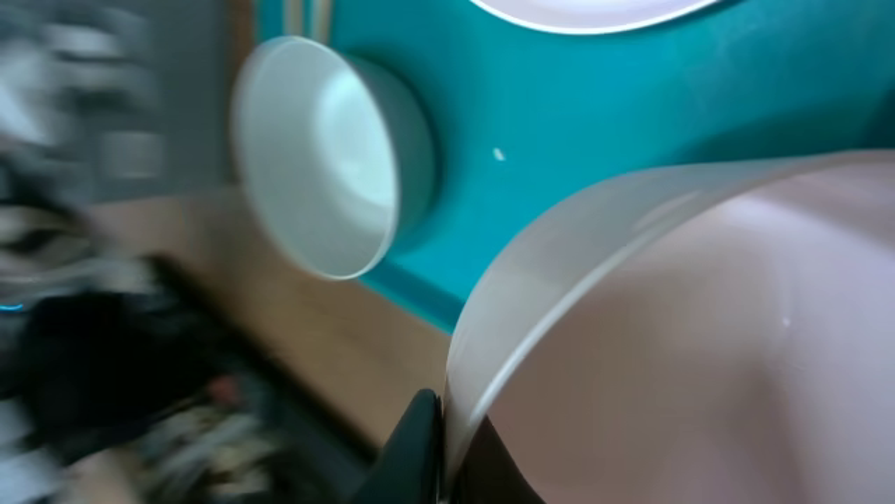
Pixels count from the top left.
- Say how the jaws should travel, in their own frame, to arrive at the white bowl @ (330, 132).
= left by 0.071 m, up by 0.021 m, forward by 0.212 m
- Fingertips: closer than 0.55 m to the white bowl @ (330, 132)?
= yes
